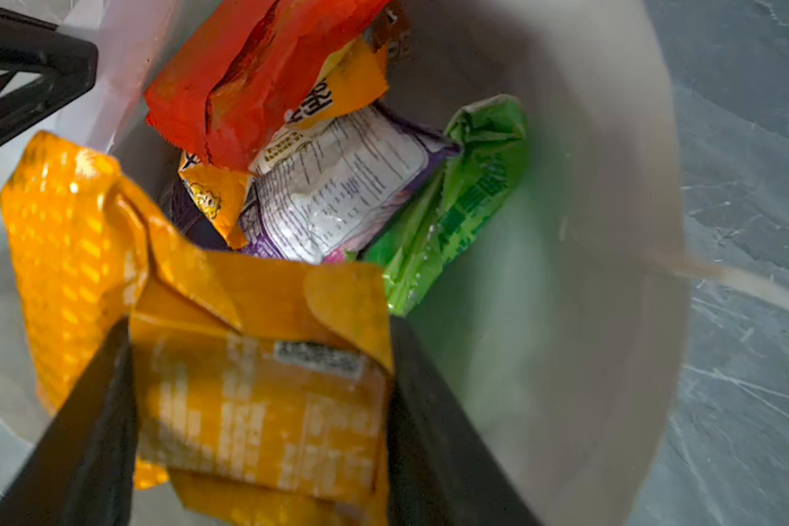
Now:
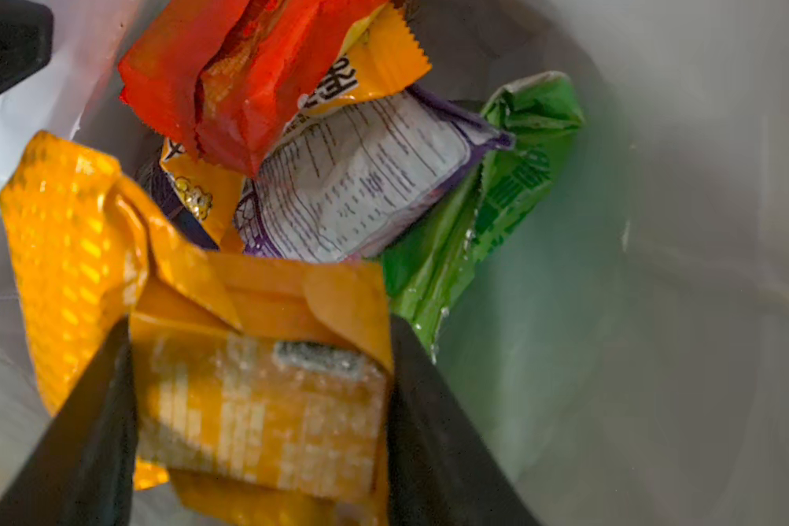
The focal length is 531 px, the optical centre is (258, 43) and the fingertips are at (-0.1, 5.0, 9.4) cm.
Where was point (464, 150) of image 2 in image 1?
[423, 157]
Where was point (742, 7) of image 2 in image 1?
[623, 37]
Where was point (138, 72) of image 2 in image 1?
[160, 97]
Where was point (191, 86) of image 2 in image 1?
[202, 105]
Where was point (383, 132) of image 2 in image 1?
[359, 144]
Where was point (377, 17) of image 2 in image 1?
[351, 50]
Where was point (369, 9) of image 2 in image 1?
[341, 43]
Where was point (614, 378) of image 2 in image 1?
[552, 347]
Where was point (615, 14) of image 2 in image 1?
[548, 49]
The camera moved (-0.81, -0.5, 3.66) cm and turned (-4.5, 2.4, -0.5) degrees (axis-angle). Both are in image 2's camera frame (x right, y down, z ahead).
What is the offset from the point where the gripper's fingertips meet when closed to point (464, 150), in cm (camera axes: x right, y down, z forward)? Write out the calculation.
Same point in image 1: (423, 157)
Lens distortion: small
Corrected for the turn = (423, 157) rotated by (4.5, -2.4, 0.5) degrees = (396, 114)
Parallax in x = 396 - 464 = -68 px
Pixels from centre = 396 - 258 = 138 px
Depth = (focal length * move right - pixels from centre * move ahead) / parallax = (531 * (-0.81) - 138 * 3.66) / (-68) = (-430.11 - 505.08) / (-68) = -935.19 / (-68) = 13.8 cm
Right of the camera ~ 5.4 cm
Down from the camera ~ 2.6 cm
Offset = (right, down, depth) - fingertips = (5.4, 2.6, 13.8) - (-0.1, 5.0, 9.4) = (5.5, -2.4, 4.4) cm
If I closed now, would that point be between the fingertips? no
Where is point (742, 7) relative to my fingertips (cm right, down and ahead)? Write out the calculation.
Same point in image 1: (623, 37)
Lens distortion: small
Corrected for the turn = (623, 37) rotated by (4.5, -2.4, 0.5) degrees = (593, -1)
Parallax in x = 593 - 742 = -149 px
Pixels from centre = 593 - 258 = 335 px
Depth = (focal length * move right - pixels from centre * move ahead) / parallax = (531 * (-0.81) - 335 * 3.66) / (-149) = (-430.11 - 1226.1) / (-149) = -1656.21 / (-149) = 11.1 cm
Right of the camera = (x - centre x) * depth / focal length = (742 - 258) * 11.1 / 531 = 10.1 cm
Down from the camera = (y - centre y) * depth / focal length = (7 - 43) * 11.1 / 531 = -0.8 cm
Offset = (right, down, depth) - fingertips = (10.1, -0.8, 11.1) - (-0.1, 5.0, 9.4) = (10.2, -5.8, 1.7) cm
If I closed now, would that point be between the fingertips? no
